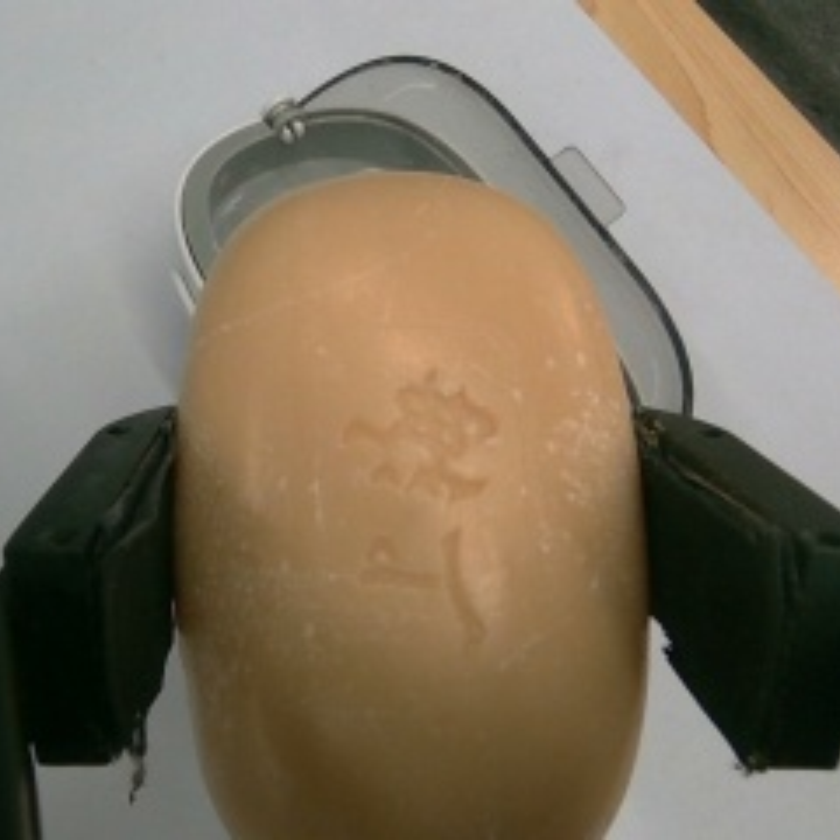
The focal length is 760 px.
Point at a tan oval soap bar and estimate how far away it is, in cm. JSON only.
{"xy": [411, 565], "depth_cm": 7.5}
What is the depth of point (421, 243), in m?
0.088
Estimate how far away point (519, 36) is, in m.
0.262
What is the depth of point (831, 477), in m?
0.223
